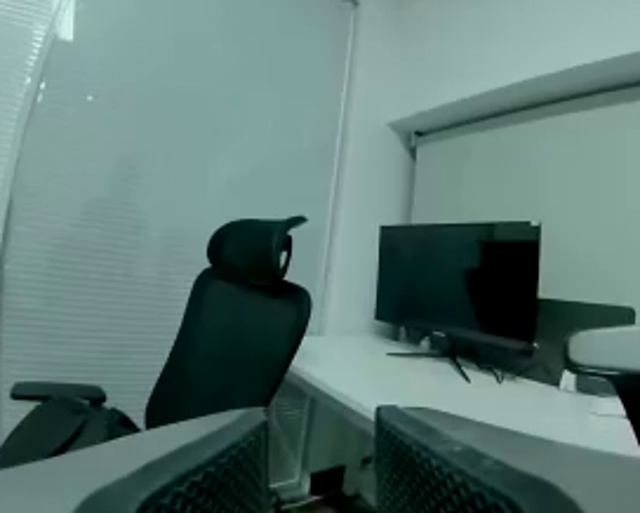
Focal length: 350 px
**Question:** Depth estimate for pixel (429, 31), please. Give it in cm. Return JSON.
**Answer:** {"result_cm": 170.9}

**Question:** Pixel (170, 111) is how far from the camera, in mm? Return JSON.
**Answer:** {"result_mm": 1212}

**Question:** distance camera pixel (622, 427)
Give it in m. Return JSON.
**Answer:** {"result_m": 0.637}

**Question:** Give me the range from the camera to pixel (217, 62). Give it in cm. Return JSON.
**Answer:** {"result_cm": 130.5}

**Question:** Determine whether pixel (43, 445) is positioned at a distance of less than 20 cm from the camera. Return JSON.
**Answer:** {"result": false}

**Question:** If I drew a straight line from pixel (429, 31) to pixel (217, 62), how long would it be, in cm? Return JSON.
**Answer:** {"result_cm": 119.3}

